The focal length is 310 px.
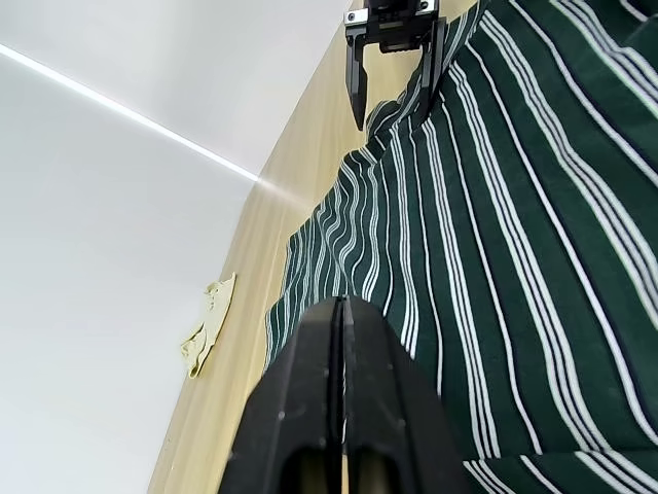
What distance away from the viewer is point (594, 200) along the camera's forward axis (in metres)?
0.136

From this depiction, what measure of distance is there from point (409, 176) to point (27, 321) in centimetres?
74.0

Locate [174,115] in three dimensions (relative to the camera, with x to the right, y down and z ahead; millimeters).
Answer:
(-462, -435, 894)

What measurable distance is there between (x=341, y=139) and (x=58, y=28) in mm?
831

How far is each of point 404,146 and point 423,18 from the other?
10.1cm

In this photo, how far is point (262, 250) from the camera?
593 millimetres

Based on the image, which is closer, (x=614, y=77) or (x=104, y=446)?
(x=614, y=77)

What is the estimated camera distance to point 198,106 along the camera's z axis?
0.876 m

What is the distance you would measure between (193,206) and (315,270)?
0.667 metres

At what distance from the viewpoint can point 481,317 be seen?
0.542ft

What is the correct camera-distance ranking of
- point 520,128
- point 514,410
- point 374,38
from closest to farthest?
point 514,410 < point 520,128 < point 374,38

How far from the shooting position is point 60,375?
57.7 centimetres

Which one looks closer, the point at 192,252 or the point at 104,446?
the point at 104,446

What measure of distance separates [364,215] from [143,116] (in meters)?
0.913

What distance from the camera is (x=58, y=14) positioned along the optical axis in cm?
71.2

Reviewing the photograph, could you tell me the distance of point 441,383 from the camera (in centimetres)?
16.8

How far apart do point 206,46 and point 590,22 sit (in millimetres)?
862

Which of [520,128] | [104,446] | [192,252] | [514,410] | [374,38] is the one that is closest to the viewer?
[514,410]

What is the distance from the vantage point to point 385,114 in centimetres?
34.3

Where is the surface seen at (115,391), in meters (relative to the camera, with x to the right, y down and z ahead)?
(-0.434, 0.245, 0.615)

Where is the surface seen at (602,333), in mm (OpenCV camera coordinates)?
(102, 25, 118)

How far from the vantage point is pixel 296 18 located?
2.355 feet

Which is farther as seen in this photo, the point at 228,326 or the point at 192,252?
the point at 192,252
